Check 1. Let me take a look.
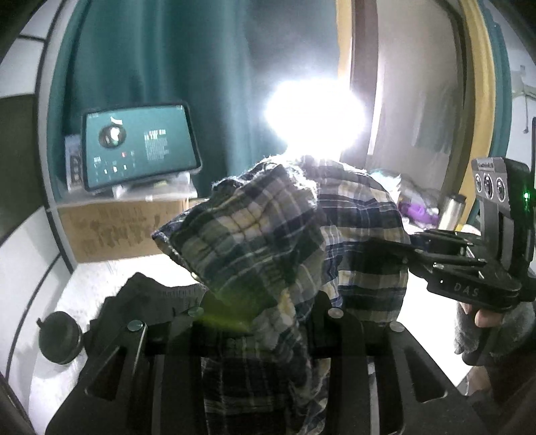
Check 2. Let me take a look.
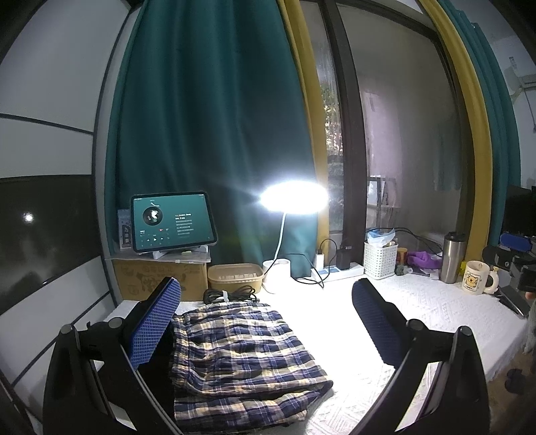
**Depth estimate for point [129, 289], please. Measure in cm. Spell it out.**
forty-five centimetres

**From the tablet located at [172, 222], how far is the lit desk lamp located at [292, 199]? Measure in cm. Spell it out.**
thirty-four centimetres

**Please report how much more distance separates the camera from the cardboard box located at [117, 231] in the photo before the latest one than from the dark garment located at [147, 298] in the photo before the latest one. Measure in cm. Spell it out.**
six centimetres

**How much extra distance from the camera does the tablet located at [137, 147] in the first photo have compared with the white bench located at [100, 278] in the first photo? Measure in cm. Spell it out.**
four centimetres

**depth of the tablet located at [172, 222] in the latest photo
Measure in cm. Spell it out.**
fifty-three centimetres

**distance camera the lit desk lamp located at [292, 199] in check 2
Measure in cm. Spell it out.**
fifty-seven centimetres

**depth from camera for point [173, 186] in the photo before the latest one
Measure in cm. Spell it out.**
thirty-three centimetres

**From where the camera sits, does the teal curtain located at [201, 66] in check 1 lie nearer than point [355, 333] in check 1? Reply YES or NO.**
NO

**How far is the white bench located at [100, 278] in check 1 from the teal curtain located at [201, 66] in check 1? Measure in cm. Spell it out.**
forty-eight centimetres

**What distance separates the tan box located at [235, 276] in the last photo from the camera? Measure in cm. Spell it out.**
fifty-six centimetres

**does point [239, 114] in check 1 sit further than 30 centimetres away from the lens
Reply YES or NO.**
YES

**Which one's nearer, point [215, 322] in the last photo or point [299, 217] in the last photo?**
point [215, 322] in the last photo

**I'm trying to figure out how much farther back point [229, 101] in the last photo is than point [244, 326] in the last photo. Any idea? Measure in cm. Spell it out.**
twenty centimetres

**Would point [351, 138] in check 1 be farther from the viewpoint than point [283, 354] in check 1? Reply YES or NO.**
YES

